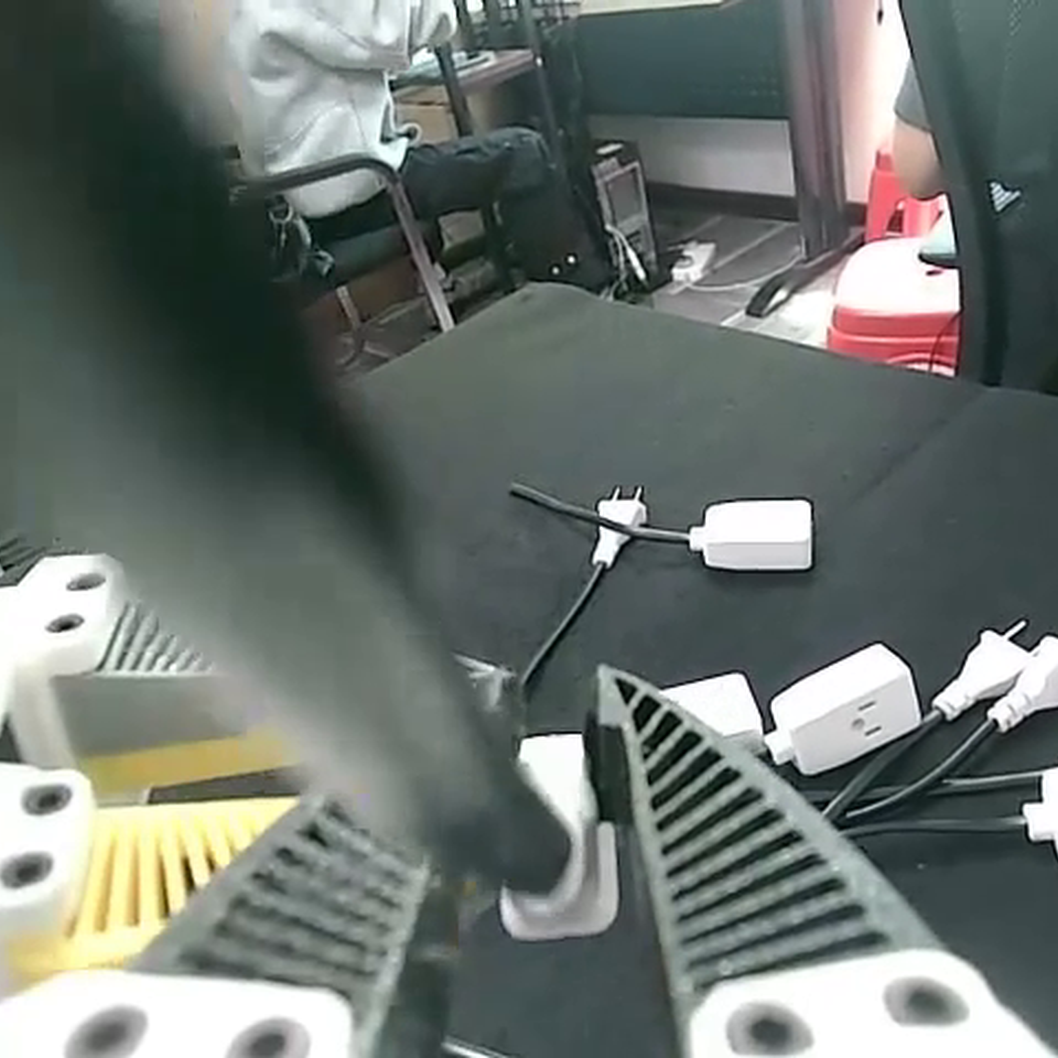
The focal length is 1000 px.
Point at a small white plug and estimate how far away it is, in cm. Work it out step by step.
Location: (1050, 682)
Edges: (1033, 653), (1056, 705)
Apparent span = √((1056 − 1033)² + (705 − 653)²) = 57 px
Physical span ≈ 1.9 cm
Distance = focal length × physical span ÷ apparent span = 1000 × 1.9 ÷ 57 = 33.3 cm
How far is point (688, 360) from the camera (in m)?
0.594
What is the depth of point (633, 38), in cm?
195.9
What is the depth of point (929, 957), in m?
0.076
